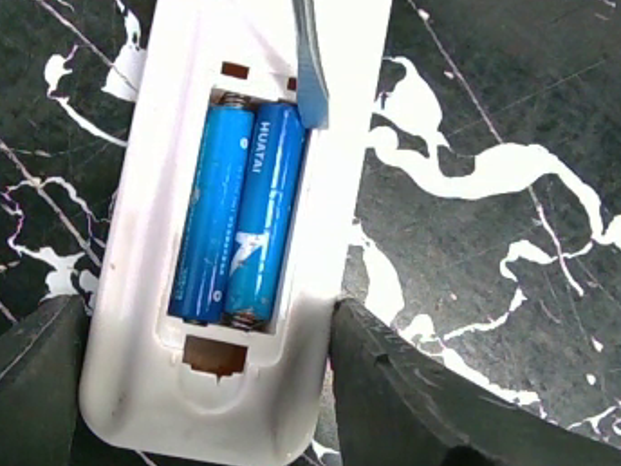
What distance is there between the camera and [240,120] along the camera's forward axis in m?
0.138

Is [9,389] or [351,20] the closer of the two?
[9,389]

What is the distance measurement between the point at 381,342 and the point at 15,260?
0.264 ft

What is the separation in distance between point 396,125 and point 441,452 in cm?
10.2

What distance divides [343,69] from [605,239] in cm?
8.1

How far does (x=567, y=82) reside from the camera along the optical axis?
0.588ft

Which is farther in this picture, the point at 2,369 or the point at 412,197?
the point at 412,197

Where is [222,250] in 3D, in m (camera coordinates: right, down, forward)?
(-0.017, 0.003, 0.136)

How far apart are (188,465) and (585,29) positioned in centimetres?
14.0

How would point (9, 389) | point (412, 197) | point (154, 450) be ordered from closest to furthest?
point (9, 389)
point (154, 450)
point (412, 197)

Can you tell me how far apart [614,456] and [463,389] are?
0.025 m

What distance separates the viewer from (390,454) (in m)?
0.100

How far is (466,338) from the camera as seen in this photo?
17.0cm

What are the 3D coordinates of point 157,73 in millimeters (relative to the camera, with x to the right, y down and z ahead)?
(-30, -32, 137)

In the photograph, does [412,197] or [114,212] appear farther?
[412,197]

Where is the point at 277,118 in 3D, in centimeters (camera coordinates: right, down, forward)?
(-0.7, -2.3, 13.9)

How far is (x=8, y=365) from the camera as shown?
9.6 cm

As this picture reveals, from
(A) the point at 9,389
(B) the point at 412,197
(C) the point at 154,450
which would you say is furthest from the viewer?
(B) the point at 412,197

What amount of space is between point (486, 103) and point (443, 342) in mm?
57

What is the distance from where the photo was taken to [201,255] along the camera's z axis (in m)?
0.135

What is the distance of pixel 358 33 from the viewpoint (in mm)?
144

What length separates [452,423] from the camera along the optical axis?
0.085 m

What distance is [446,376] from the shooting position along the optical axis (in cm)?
10.4
